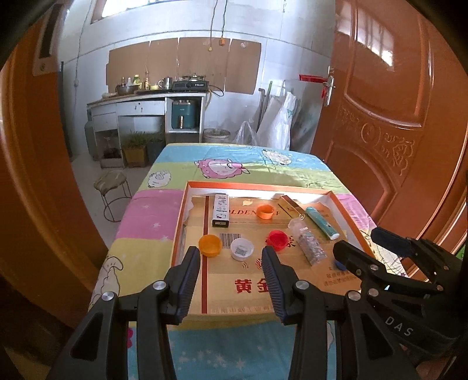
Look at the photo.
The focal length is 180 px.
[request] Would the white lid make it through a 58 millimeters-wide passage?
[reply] yes
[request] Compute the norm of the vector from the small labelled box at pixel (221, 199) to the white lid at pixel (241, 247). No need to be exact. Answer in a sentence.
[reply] Measured point to point, the small labelled box at pixel (221, 199) and the white lid at pixel (241, 247) are 106 millimeters apart.
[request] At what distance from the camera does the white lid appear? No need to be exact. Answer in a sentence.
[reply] Seen from the camera, the white lid lies at a depth of 232 millimeters.
